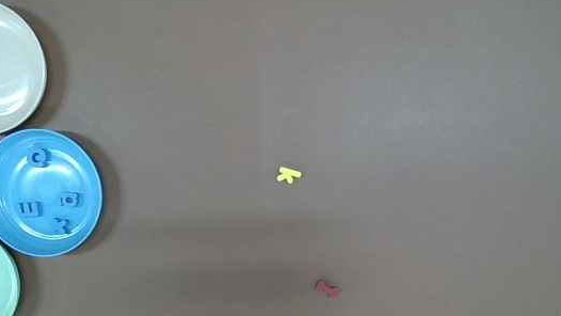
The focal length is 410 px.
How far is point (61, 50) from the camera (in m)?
0.633
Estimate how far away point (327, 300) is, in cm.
64.7
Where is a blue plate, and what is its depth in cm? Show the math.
Pixel: (38, 180)
Endpoints: (40, 129), (40, 255)
Span in the image = 255 - 129 = 126 px
Physical span ≈ 19.7 cm
Distance = focal length × physical span / span in the image = 410 × 19.7 / 126 = 64.1 cm
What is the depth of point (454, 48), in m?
0.595
